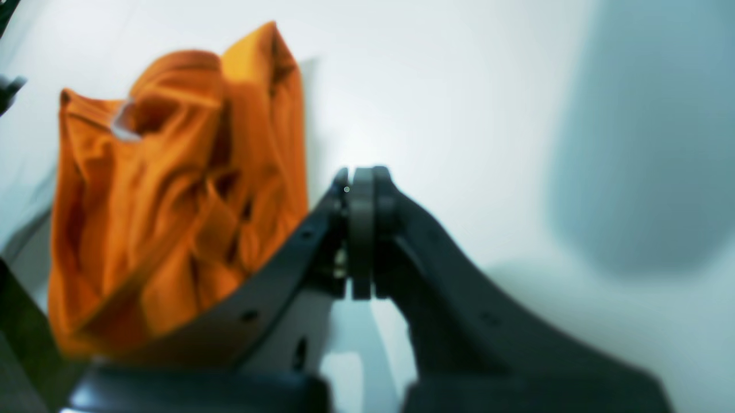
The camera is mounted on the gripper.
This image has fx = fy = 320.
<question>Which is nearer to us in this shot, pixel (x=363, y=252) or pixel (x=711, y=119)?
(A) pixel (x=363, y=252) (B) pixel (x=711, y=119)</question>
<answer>A</answer>
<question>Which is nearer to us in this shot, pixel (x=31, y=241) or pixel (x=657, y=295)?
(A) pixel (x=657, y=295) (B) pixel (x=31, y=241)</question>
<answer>A</answer>
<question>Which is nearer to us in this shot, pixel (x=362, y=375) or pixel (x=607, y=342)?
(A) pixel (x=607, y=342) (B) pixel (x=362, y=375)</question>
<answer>A</answer>
